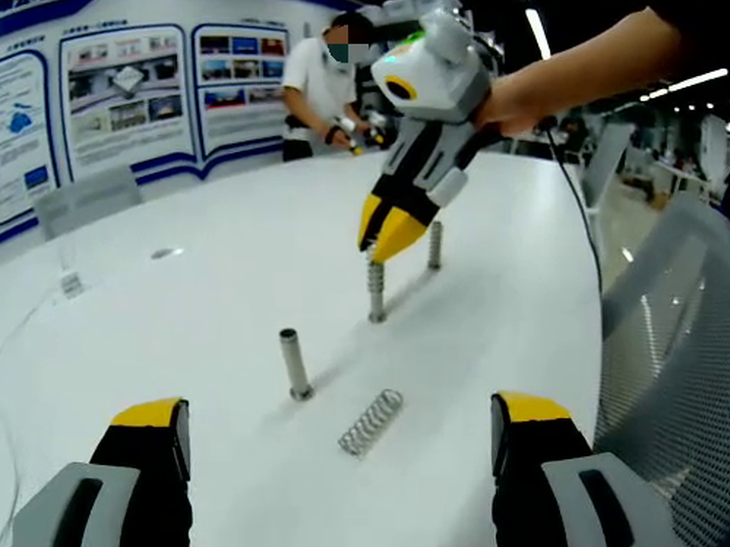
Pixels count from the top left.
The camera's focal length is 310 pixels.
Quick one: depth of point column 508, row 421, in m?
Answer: 0.086 m
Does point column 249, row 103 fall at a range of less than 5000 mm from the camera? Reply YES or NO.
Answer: YES
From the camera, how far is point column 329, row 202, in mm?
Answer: 649 mm
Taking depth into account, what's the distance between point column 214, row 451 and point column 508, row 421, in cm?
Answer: 17.7 cm
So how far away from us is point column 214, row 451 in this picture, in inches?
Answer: 6.4 in
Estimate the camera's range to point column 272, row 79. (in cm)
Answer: 219.9 cm
